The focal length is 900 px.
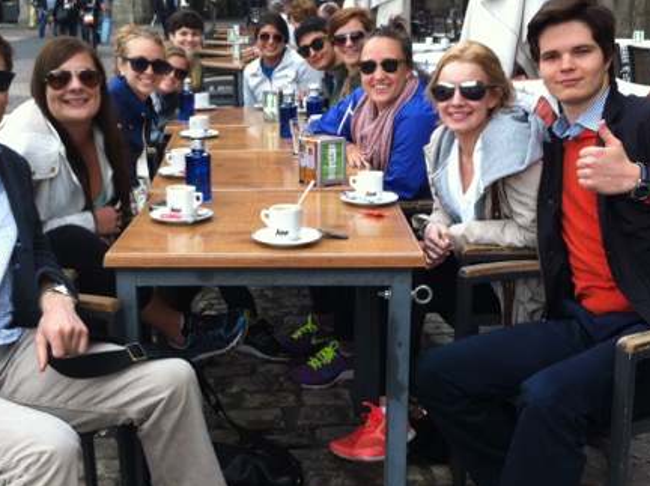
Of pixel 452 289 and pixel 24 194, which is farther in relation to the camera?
pixel 452 289

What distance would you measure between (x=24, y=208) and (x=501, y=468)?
1.60 metres

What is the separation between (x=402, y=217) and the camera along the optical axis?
9.95ft

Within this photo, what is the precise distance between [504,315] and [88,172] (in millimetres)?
1662

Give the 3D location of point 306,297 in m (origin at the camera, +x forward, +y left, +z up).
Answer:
(5.19, 0.11, -0.31)

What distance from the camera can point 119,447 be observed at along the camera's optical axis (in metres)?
2.55

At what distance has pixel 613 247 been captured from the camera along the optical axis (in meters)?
2.57

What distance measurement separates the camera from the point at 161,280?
2533 mm

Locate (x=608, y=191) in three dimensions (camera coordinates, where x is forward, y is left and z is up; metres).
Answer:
(2.44, -0.75, 0.14)

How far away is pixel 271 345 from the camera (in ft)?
13.8

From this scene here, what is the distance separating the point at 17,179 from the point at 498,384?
5.01 ft

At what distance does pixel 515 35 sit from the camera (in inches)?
165

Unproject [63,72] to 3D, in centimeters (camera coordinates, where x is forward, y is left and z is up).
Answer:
(321, 95, 62)

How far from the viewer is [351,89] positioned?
5.24 metres

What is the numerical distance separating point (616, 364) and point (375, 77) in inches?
80.0

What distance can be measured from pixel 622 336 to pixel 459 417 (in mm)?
515

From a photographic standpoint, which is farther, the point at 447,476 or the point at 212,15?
the point at 212,15

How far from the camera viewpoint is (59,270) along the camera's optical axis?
262 cm

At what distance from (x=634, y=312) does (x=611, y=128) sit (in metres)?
0.53

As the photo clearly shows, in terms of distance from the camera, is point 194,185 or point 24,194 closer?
point 24,194

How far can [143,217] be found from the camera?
117 inches

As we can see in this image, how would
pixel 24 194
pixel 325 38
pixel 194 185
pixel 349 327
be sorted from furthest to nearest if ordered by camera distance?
pixel 325 38, pixel 349 327, pixel 194 185, pixel 24 194

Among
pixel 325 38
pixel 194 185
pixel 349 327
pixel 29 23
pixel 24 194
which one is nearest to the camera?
pixel 24 194
